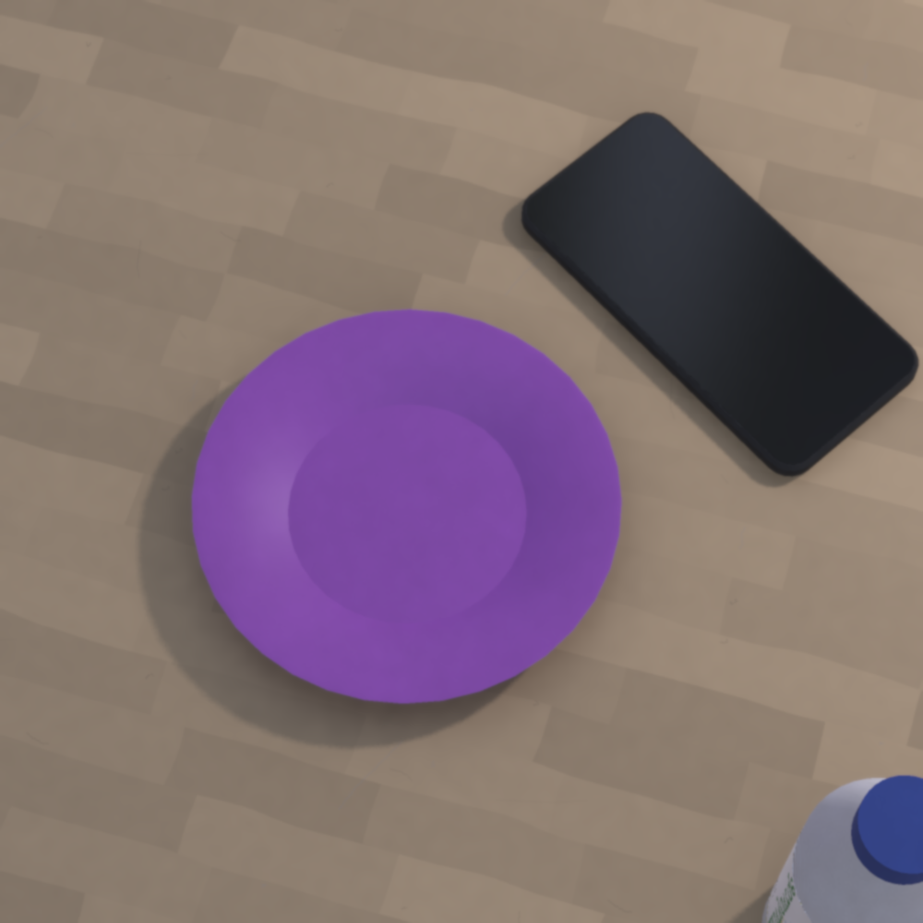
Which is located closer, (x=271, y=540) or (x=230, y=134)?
(x=271, y=540)

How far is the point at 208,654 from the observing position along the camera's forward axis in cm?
86.7

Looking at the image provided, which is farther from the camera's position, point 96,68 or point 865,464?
point 96,68

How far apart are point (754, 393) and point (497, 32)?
0.642 feet

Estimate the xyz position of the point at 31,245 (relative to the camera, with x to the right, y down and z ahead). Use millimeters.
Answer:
(-170, -85, 938)

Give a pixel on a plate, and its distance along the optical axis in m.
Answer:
(406, 506), 0.888 m

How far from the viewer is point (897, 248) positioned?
94.0cm

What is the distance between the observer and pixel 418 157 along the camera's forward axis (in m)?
0.956

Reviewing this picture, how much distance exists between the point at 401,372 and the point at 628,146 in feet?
0.445

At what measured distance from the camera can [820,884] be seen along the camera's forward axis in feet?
2.395

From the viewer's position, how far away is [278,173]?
95.3 cm

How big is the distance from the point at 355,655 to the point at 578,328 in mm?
163

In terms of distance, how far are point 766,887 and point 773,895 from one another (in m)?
0.035

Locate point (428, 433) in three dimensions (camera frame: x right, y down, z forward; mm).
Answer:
(-12, -11, 901)

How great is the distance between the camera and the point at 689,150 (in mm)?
949

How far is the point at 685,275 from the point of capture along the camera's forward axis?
0.925 metres

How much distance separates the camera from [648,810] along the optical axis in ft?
2.768
